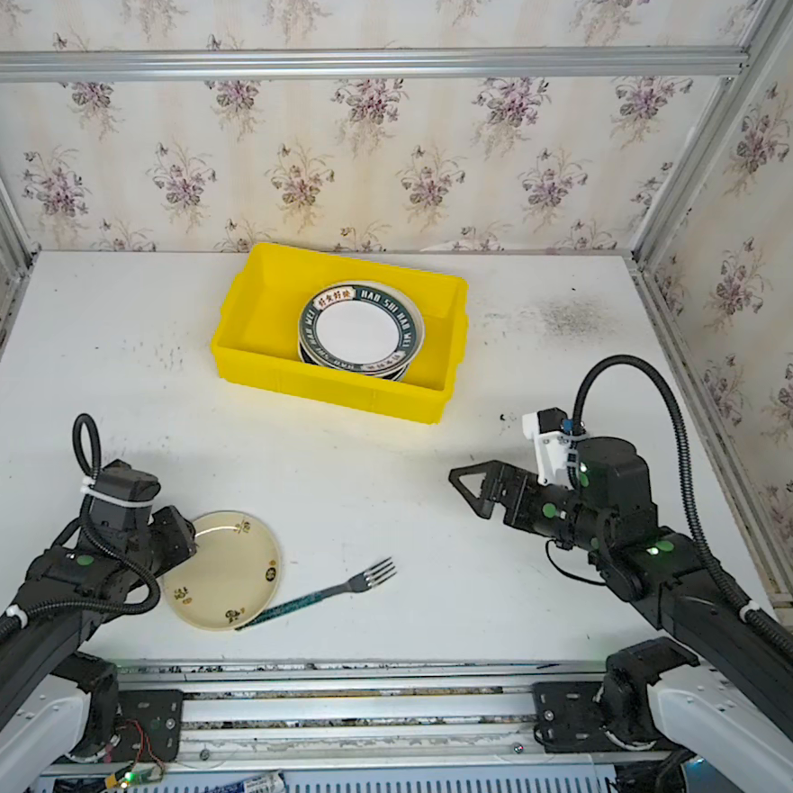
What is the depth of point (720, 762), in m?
0.57
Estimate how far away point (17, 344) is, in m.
1.11
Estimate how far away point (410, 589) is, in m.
0.84
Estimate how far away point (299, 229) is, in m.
1.25
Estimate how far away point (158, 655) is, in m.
0.79
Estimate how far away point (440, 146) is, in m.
1.14
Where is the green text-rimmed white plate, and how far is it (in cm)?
(376, 329), 105.1 cm
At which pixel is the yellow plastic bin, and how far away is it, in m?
(255, 342), 1.119 m
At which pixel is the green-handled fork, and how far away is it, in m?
(382, 569), 0.847 m
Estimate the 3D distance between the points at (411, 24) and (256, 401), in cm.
61.7
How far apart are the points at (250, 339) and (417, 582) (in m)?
0.47
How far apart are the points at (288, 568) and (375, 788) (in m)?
0.26
